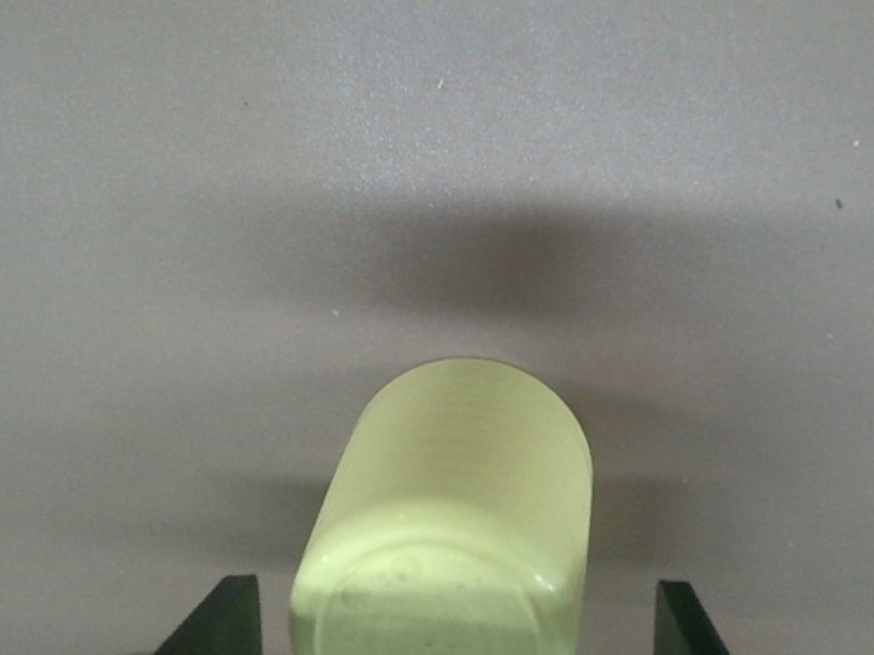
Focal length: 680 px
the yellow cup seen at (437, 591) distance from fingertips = 44 mm
